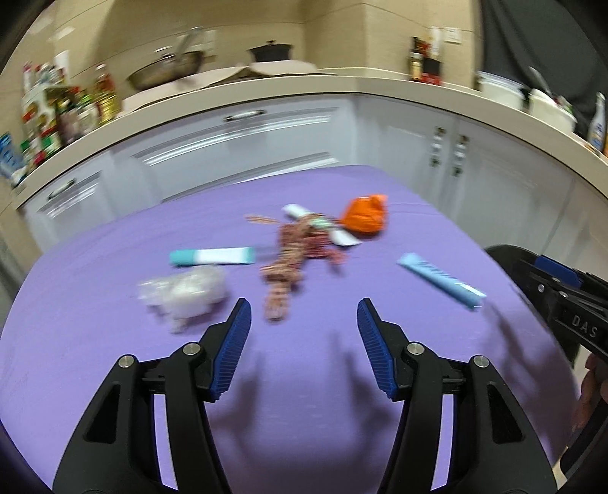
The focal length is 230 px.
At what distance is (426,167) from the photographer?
61.2cm

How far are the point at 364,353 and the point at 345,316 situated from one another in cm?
3.5

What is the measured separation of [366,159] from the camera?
2.744 feet

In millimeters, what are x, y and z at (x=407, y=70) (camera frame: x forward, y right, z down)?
(799, 479, -826)

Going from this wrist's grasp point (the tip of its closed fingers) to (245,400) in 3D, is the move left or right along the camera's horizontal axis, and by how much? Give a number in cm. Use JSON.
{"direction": "left", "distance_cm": 4.0}

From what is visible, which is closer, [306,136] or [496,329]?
[496,329]

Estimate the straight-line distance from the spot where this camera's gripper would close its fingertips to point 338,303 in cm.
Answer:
6.4

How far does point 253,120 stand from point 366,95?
0.404m

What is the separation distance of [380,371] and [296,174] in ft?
1.152

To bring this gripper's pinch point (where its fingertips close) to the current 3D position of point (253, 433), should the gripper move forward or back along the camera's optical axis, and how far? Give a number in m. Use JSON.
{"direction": "back", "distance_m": 0.020}

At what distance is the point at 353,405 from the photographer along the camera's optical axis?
0.124 meters

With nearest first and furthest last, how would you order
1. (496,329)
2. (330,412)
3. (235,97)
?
(330,412)
(496,329)
(235,97)

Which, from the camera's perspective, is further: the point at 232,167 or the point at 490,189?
the point at 232,167

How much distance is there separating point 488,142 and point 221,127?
2.348ft

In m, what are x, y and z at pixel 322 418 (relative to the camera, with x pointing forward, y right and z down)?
(0.119, 0.010, 0.109)

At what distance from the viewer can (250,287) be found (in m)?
0.205

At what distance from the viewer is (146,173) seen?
1.757 ft

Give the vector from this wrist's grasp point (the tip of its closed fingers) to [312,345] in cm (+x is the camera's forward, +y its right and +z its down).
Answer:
(3.0, 0.5, 3.9)

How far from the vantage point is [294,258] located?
20.4cm

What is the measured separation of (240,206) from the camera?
31.6 centimetres

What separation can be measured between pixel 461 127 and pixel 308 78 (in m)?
0.469

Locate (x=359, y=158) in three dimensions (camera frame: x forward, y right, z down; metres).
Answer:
(0.869, 0.212, -0.347)

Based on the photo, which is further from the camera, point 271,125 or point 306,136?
point 306,136

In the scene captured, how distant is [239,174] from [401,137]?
1.738 feet

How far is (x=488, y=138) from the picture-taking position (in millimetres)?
394

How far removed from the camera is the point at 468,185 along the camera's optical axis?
507 millimetres

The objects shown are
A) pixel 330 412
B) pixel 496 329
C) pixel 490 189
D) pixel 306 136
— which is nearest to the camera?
pixel 330 412
